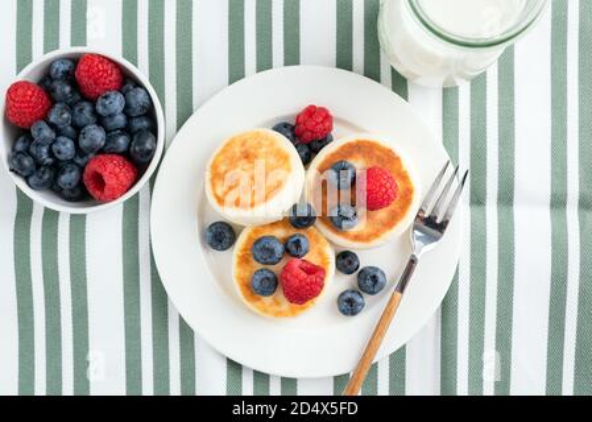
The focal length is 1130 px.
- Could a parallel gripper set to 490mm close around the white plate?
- Yes
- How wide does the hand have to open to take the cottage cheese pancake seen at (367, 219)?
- 76mm
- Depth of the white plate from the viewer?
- 801mm
